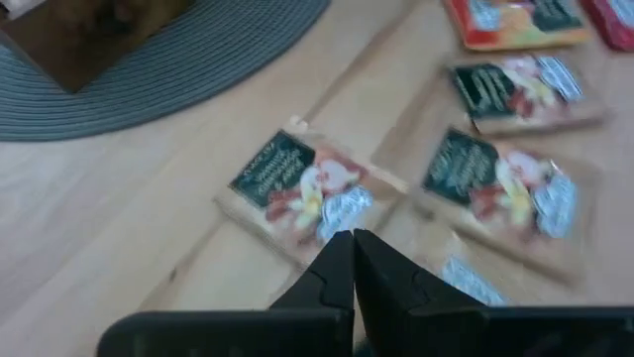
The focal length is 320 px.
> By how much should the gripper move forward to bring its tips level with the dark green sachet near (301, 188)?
about 53 mm
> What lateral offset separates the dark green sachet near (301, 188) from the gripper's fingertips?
left 19 mm
